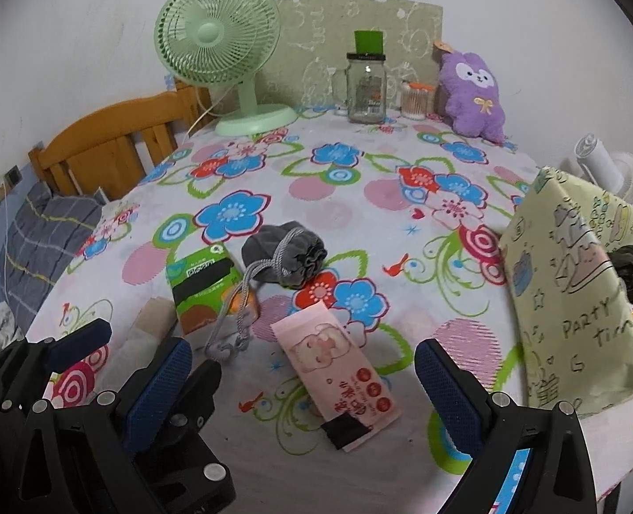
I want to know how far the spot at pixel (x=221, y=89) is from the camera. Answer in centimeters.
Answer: 56.2 centimeters
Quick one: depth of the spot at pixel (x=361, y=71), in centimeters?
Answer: 39.9 centimeters
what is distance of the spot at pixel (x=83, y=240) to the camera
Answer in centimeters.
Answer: 59.4 centimeters
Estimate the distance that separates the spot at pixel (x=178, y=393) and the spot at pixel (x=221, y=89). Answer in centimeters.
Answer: 69.8 centimeters
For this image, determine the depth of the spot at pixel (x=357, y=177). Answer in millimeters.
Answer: 320 millimeters
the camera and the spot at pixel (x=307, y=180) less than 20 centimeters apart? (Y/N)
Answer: N
